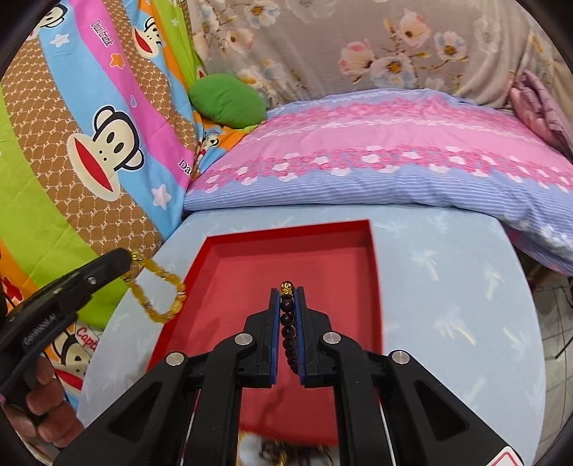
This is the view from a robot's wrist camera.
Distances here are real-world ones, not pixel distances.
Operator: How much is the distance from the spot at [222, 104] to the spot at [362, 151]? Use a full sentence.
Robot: The estimated distance from the spot at [362, 151] to the spot at [222, 104] is 24.2 in.
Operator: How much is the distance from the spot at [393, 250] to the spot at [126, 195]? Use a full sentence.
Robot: The estimated distance from the spot at [126, 195] to the spot at [393, 250] is 19.9 in.
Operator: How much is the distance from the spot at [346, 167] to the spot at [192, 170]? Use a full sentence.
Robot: The estimated distance from the spot at [192, 170] to the spot at [346, 167] is 16.7 in.
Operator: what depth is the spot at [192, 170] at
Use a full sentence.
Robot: The picture puts the spot at [192, 170] at a depth of 22.5 in.
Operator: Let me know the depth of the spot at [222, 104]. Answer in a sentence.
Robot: The distance between the camera and the spot at [222, 104] comes out to 28.6 in.
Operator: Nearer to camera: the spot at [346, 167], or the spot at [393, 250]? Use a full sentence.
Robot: From the camera's viewpoint, the closer of the spot at [346, 167] and the spot at [393, 250] is the spot at [393, 250].
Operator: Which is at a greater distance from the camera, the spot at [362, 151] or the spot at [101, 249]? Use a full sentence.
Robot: Looking at the spot at [362, 151] and the spot at [101, 249], the one further back is the spot at [362, 151].
